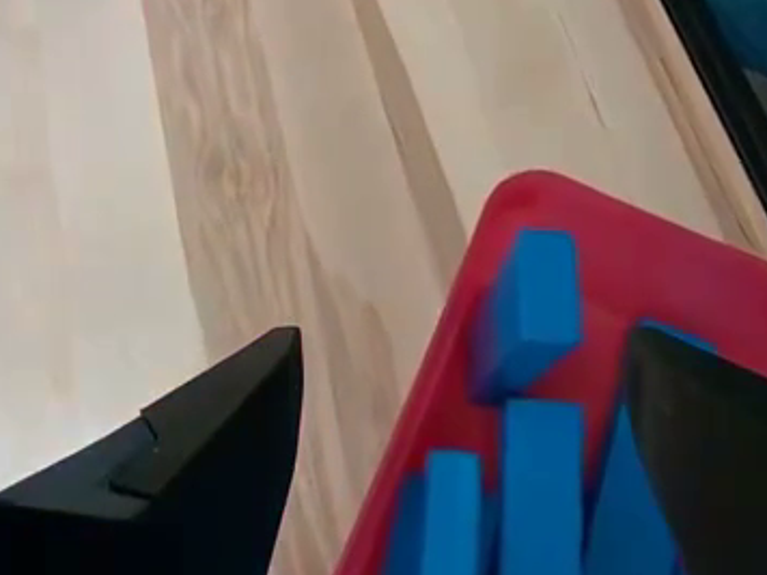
Sweeping your gaze up the frame from its lower edge, which would you notice first, the blue rectangular toy block at [526, 334] or the blue bar block at [449, 561]?
Answer:
the blue bar block
Relative to the blue rectangular toy block at [526, 334], is the camera's pointing error a leftward one?
Answer:
yes
